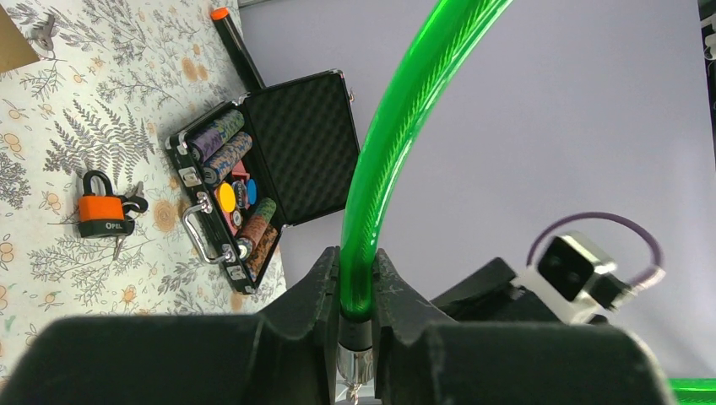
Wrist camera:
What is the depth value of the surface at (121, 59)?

17.9 inches

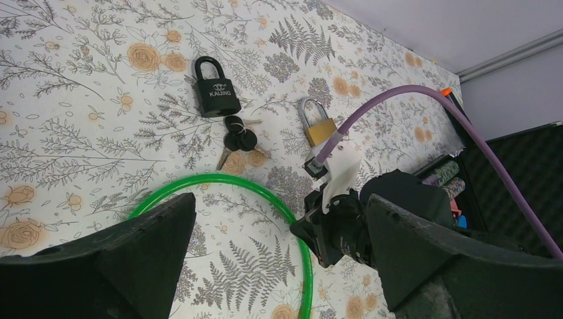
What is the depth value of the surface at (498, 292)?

2.3 inches

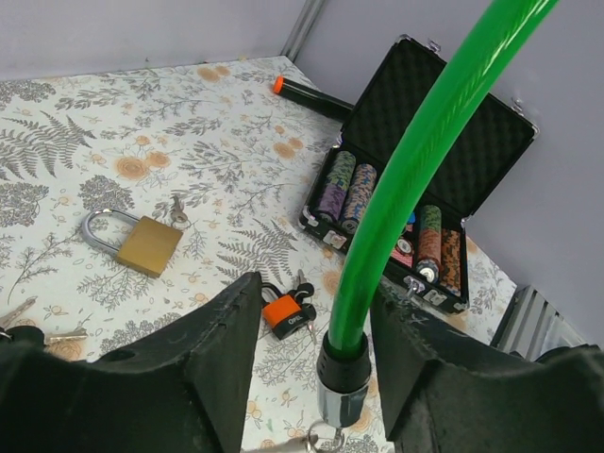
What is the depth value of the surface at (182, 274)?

18.7 inches

